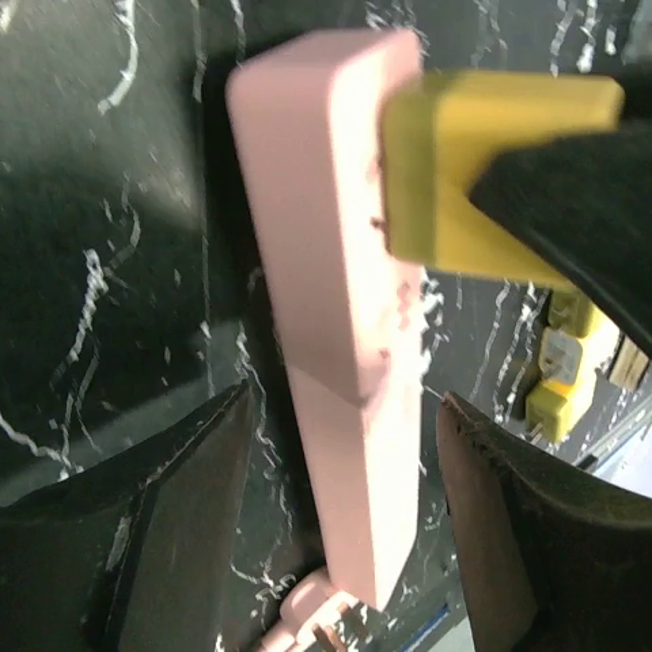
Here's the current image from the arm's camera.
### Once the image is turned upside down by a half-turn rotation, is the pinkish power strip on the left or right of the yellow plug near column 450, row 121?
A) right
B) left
A) right

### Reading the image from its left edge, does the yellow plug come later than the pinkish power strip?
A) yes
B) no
A) yes

